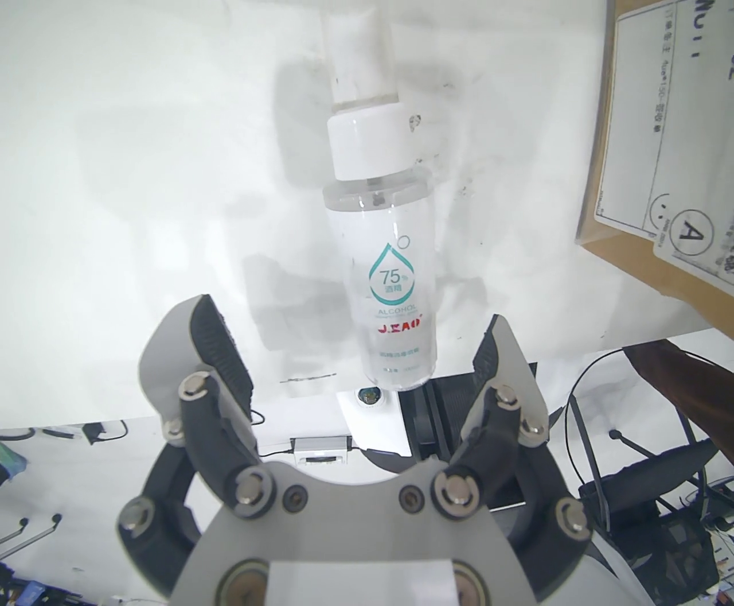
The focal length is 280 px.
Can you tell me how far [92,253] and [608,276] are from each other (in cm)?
27.0

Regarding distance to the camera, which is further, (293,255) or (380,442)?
(380,442)

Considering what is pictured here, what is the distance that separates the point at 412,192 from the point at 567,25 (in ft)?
0.28

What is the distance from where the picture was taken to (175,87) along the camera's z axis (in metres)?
0.09

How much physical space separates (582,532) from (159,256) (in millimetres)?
180

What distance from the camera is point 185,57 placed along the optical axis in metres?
0.09

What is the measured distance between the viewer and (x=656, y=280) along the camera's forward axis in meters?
0.10

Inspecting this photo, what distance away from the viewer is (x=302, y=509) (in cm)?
5.7

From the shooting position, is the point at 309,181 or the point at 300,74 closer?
the point at 300,74

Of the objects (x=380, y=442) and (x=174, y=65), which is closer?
(x=174, y=65)

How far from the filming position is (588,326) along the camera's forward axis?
6.71 inches

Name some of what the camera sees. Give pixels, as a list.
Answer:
- clear spray bottle (390, 275)

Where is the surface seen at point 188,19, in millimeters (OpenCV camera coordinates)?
(-55, -93, 80)

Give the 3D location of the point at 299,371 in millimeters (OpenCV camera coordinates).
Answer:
(-37, 42, 173)

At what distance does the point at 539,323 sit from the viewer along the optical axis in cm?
16.5

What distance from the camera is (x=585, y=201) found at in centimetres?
12.3

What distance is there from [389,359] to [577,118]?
4.96 inches

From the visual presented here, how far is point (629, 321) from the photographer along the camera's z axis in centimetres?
17.1
